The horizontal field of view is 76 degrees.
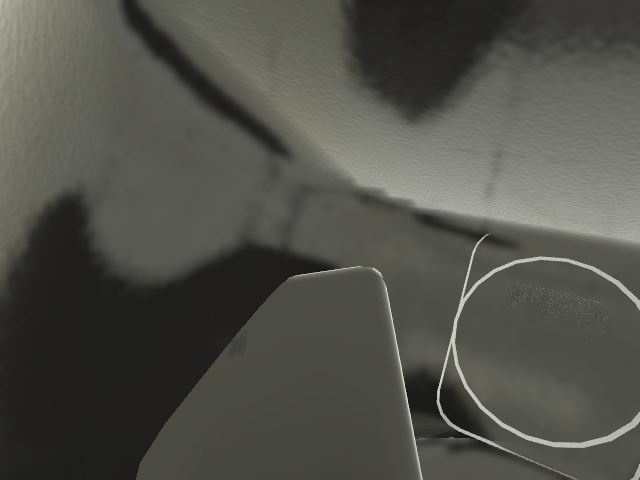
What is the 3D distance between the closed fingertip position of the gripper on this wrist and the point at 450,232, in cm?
9.7

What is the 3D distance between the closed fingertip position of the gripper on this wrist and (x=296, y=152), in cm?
10.7

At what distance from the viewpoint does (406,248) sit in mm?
65

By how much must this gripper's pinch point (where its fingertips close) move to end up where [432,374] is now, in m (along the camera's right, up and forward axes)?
(0.017, -0.039, -0.095)

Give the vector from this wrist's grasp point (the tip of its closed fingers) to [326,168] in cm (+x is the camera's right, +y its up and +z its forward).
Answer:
(0.1, -0.9, -10.2)

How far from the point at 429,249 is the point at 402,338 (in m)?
0.014

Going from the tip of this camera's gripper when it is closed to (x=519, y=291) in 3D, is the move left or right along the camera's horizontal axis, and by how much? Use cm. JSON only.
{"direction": "right", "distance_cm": 2.8}

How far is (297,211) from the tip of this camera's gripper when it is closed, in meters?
0.102

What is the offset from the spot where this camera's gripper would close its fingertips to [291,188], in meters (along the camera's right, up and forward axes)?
(-0.004, -0.012, -0.103)

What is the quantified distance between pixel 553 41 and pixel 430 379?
51mm

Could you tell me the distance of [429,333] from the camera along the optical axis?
0.063m

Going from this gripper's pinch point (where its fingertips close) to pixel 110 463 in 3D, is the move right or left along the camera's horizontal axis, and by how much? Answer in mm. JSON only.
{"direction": "left", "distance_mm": 20}

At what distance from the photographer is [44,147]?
2.5cm

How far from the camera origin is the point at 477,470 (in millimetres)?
54

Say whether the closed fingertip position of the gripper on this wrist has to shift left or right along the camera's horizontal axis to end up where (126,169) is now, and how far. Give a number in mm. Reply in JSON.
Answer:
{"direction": "left", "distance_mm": 16}

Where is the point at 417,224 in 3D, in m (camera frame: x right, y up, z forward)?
(0.015, 0.002, 0.065)
